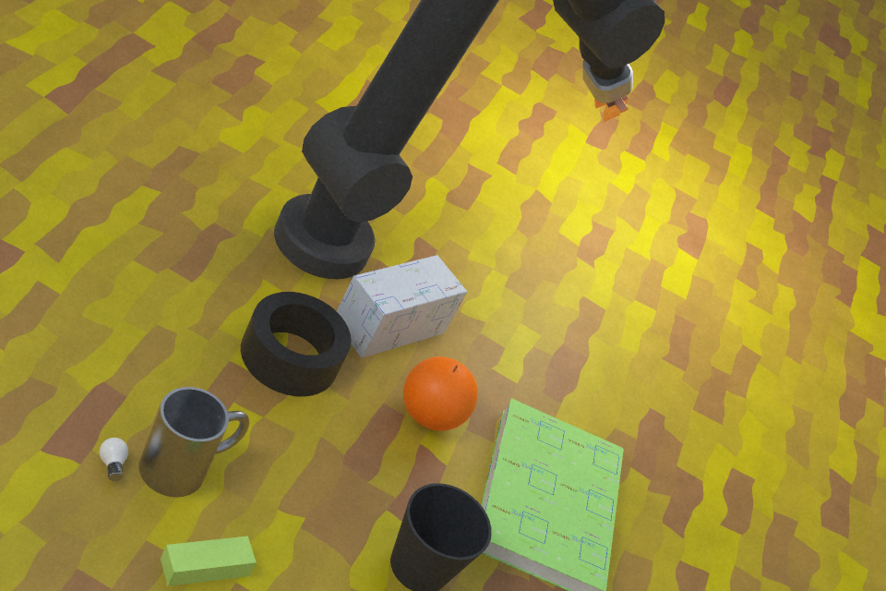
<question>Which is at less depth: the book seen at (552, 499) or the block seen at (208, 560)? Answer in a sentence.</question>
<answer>Of the book seen at (552, 499) and the block seen at (208, 560), the lower depth value goes to the block.</answer>
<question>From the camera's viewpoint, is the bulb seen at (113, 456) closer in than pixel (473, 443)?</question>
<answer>yes</answer>
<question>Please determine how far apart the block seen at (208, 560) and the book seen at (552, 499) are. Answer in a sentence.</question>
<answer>Between the block seen at (208, 560) and the book seen at (552, 499), the distance is 0.41m.</answer>
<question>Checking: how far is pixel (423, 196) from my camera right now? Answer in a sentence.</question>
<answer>In this image, the depth of pixel (423, 196) is roughly 1.80m.</answer>
